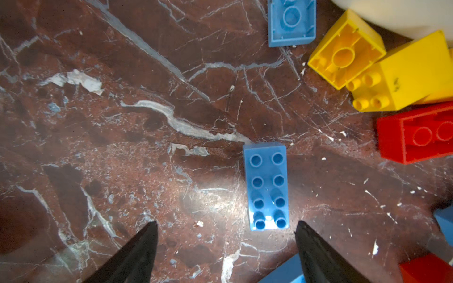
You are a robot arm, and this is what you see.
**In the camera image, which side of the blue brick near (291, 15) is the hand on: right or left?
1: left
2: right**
1

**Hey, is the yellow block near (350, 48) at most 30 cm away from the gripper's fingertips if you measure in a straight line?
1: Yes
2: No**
1

